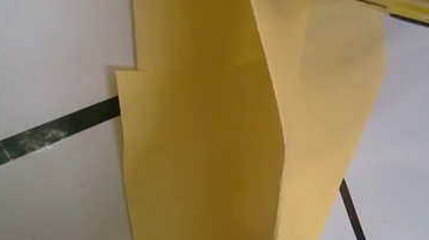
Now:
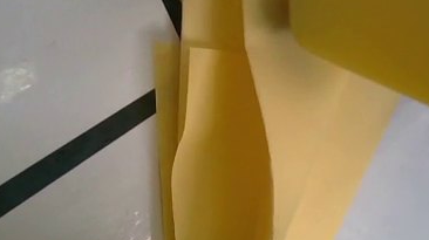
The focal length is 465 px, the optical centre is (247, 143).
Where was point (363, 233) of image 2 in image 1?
[401, 195]
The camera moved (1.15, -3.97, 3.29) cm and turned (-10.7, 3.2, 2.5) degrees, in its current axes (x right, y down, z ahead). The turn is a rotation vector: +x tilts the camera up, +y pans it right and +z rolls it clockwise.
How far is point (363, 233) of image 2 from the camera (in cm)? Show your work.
Same point in image 1: (401, 195)
Lens distortion: small
Without the rotation = (401, 195) rotated by (10.7, -3.2, -2.5) degrees = (373, 102)
Disparity in y = 102 − 233 = -131 px
Pixels from centre = 102 − 143 = -41 px
Depth = (focal length × move down − pixels from centre × move ahead) / disparity = (465 × (-3.97) − (-41) × 3.29) / (-131) = (-1846.05 − (-134.89)) / (-131) = -1711.16 / (-131) = 13.1 cm
